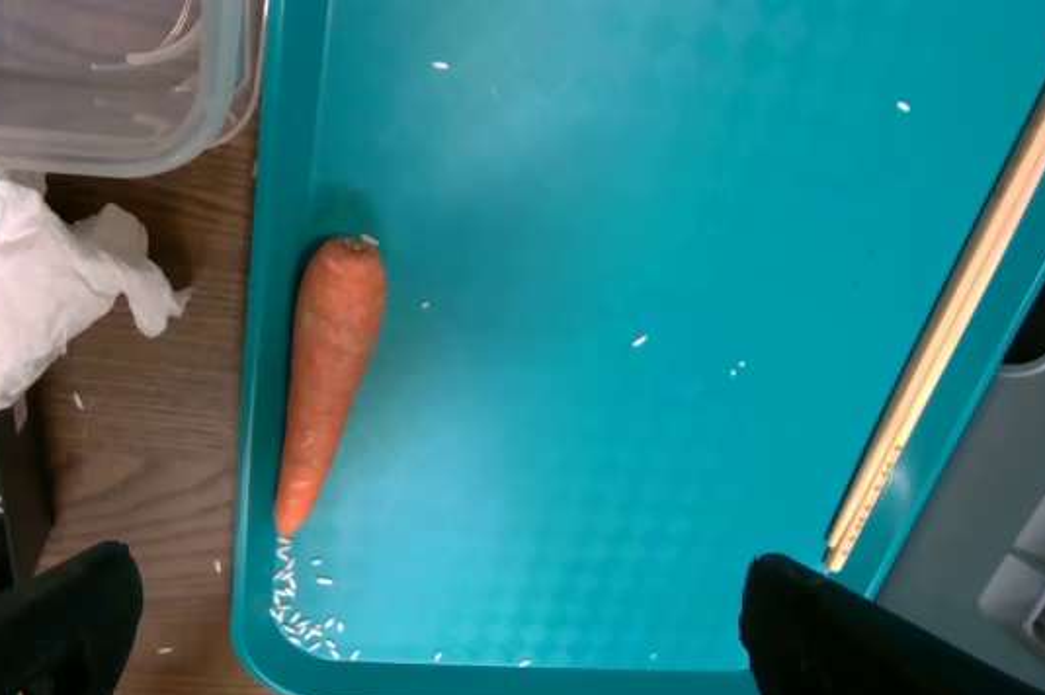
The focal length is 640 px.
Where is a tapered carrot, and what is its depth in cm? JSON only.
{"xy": [344, 293], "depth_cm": 20.7}
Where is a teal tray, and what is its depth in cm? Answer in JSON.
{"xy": [665, 184], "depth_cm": 23.1}
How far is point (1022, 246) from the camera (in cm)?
24.9
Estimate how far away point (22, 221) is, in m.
0.158
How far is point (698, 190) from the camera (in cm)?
23.2
